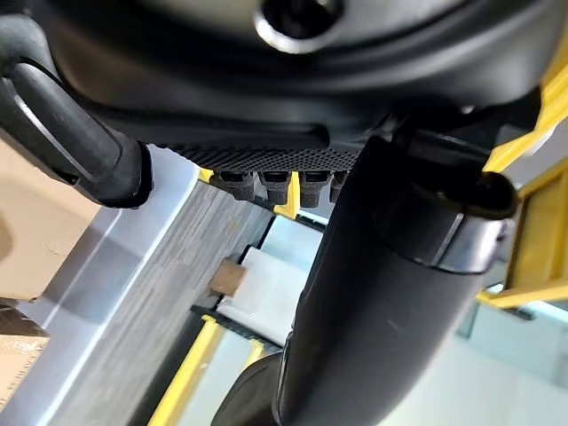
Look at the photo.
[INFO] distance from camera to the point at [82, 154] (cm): 35
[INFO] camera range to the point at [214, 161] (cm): 9
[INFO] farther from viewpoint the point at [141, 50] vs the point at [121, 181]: point at [121, 181]
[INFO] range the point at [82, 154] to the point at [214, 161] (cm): 36
